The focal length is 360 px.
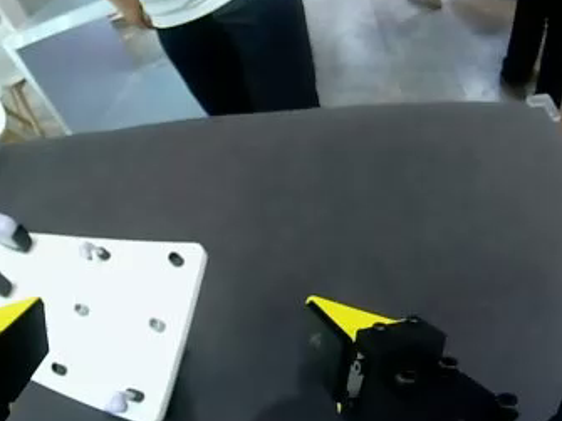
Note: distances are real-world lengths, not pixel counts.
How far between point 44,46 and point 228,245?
5.238 feet

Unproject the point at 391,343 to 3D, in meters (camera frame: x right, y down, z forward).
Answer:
(0.029, 0.032, 0.081)

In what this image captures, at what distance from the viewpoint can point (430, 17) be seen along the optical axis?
1746 millimetres

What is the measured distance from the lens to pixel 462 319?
0.228 m

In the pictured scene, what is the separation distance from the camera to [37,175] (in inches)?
16.63

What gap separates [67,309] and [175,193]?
161mm

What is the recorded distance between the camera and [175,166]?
37.7 cm

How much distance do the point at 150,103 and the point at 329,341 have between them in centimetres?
180.0

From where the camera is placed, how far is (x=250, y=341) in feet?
0.825

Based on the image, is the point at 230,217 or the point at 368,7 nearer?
the point at 230,217

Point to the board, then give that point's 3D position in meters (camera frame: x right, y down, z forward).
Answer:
(130, 324), at (-0.120, 0.098, 0.265)

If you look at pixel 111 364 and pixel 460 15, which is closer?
pixel 111 364

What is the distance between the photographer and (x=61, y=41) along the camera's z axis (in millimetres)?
1352

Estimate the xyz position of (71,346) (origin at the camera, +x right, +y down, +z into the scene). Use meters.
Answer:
(-0.176, 0.127, 0.258)

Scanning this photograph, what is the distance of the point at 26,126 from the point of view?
176.3 cm

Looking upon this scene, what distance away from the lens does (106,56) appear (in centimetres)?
172.9

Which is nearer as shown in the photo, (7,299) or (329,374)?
(329,374)

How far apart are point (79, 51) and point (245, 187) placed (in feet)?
5.648
